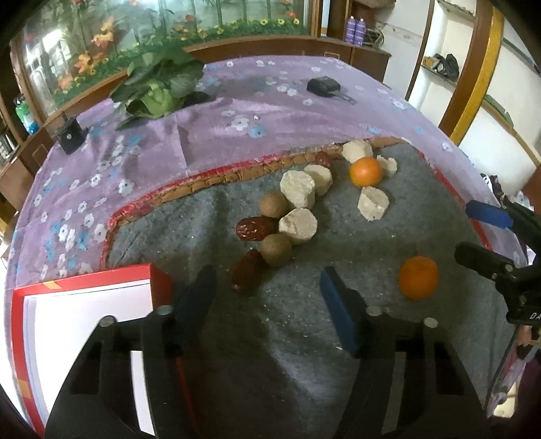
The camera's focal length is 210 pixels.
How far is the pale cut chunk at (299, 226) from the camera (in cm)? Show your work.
Real size ≈ 2.5 cm
Opposite edges: (287, 214), (311, 238)
Size in pixels = √((311 − 287)² + (238 − 214)²) = 34 px
Depth = focal length × real size ÷ size in pixels = 210 × 2.5 ÷ 34 = 15.4 cm
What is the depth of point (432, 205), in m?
0.178
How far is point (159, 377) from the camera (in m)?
0.042
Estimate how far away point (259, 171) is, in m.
0.191
